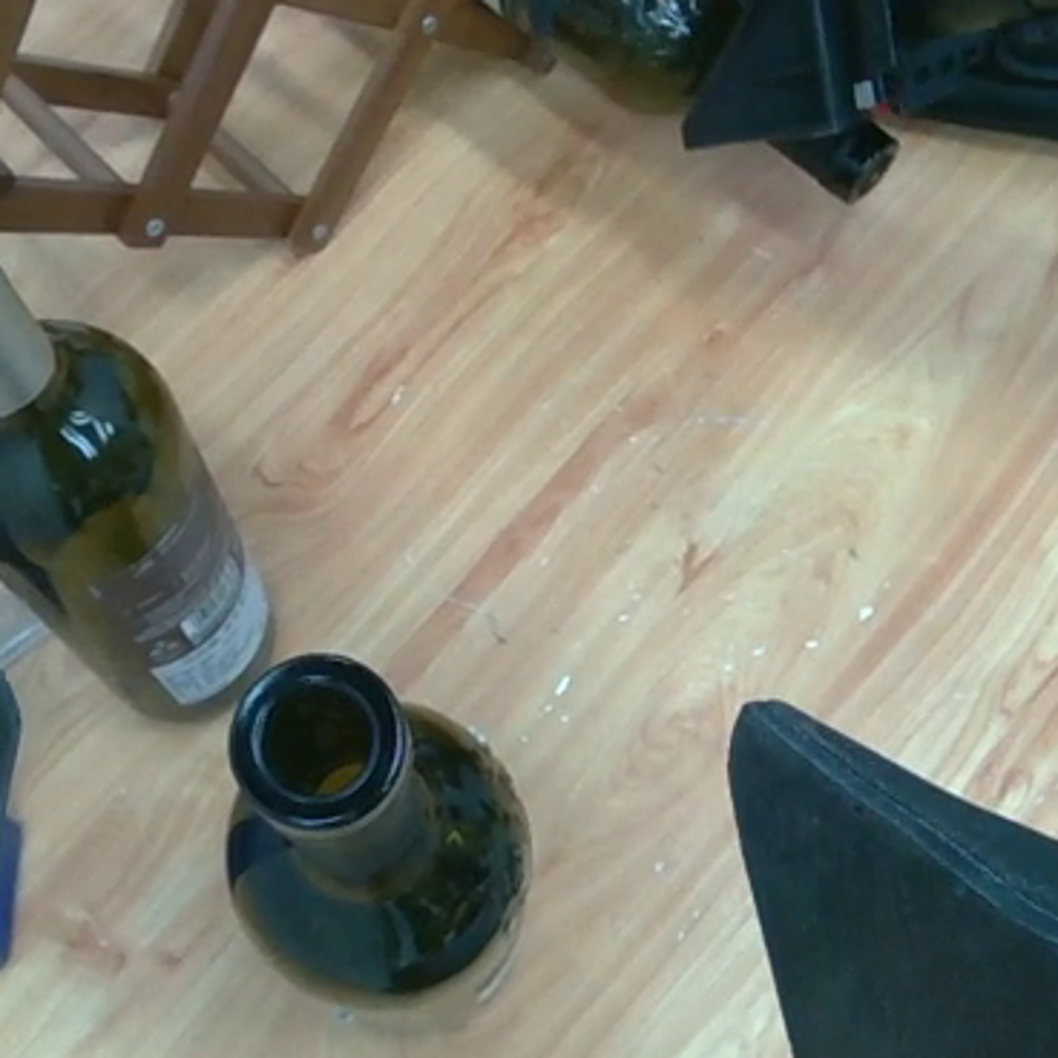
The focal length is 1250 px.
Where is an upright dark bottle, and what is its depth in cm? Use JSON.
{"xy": [372, 829], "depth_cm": 20.9}
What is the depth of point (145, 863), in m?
0.487
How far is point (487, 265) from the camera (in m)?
0.581
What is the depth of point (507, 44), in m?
0.589
